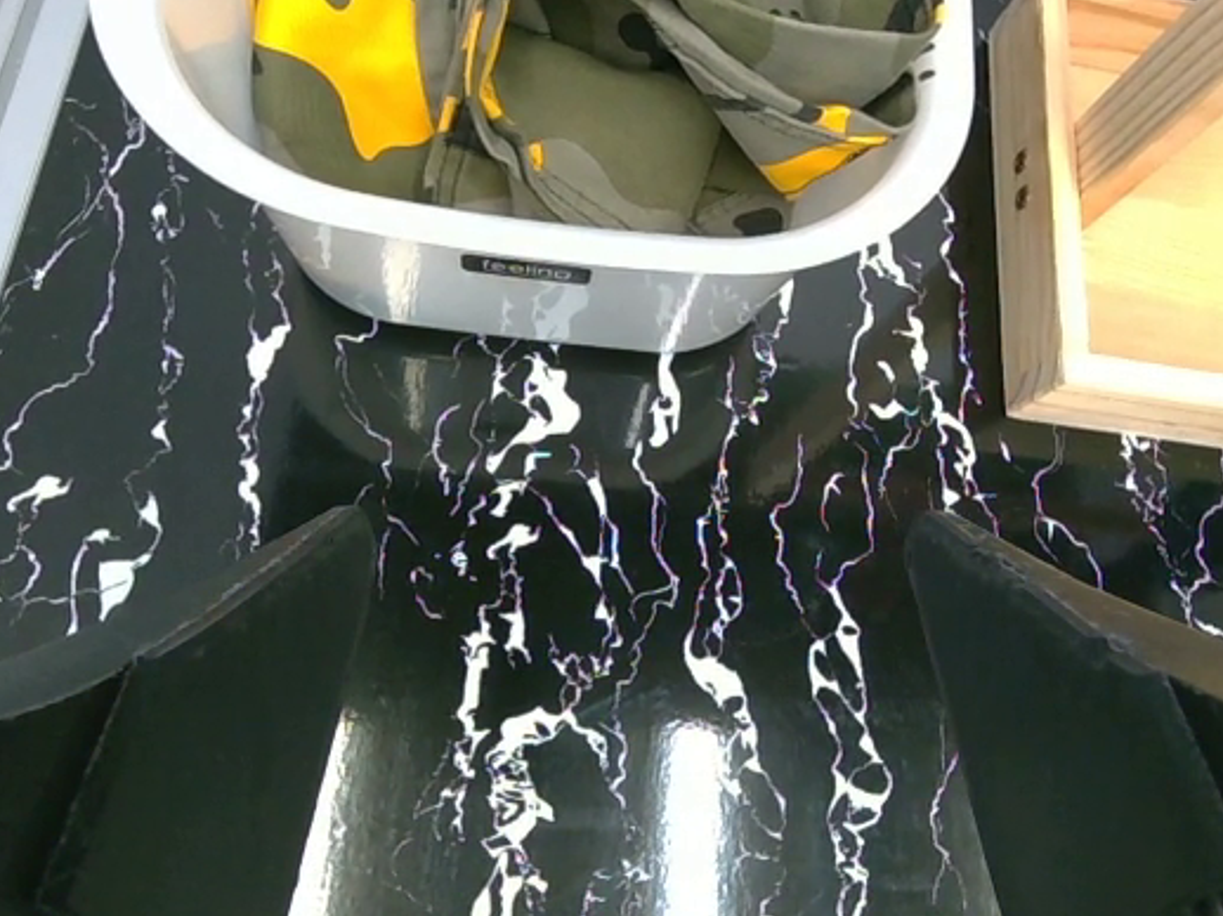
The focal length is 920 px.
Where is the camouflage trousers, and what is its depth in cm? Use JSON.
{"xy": [586, 48], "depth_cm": 33.6}
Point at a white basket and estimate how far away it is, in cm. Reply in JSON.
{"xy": [610, 272], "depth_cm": 31.6}
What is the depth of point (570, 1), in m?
0.318
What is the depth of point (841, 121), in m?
0.306
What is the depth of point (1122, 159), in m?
0.409
